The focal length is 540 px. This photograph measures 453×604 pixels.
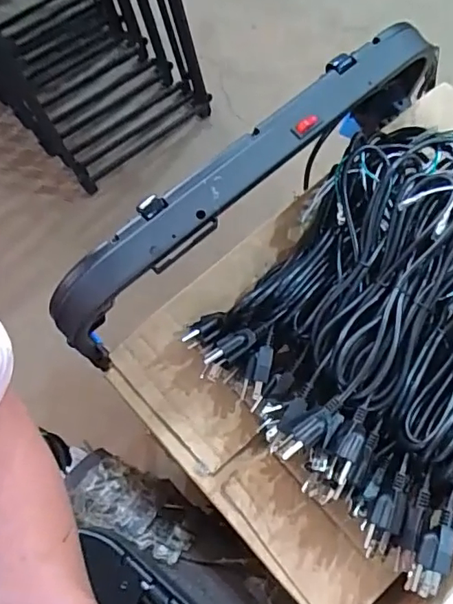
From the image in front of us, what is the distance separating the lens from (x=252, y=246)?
0.612m

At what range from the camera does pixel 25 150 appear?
181.6 cm

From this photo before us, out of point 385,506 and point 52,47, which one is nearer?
point 385,506

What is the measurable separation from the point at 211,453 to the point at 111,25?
1857 millimetres

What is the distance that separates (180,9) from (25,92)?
513 mm

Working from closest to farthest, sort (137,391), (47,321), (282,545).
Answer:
(282,545)
(137,391)
(47,321)

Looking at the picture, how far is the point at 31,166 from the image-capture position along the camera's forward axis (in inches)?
71.08

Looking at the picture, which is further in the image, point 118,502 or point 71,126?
point 71,126

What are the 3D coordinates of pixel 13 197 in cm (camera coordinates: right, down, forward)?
(-66.9, -33.2, 177.6)

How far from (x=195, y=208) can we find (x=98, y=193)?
1332mm

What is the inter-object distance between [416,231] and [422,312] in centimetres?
8.8

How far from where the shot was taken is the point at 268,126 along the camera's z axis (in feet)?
1.624

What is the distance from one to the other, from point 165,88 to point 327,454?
1609 millimetres

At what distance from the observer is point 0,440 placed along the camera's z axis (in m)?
0.423

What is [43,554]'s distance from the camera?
0.414 m

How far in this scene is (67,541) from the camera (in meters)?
0.428

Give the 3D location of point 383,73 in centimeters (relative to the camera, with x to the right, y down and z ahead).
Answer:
(15.1, -21.8, 50.9)

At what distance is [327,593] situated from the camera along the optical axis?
1.558 feet

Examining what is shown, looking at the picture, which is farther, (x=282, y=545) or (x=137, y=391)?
(x=137, y=391)

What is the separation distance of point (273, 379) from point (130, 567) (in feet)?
0.712

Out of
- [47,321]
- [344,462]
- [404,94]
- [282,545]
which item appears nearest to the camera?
[344,462]

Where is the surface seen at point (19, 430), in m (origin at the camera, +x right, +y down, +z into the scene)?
(-0.159, 0.100, 0.433)

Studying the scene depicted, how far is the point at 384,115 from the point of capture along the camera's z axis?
0.683 meters
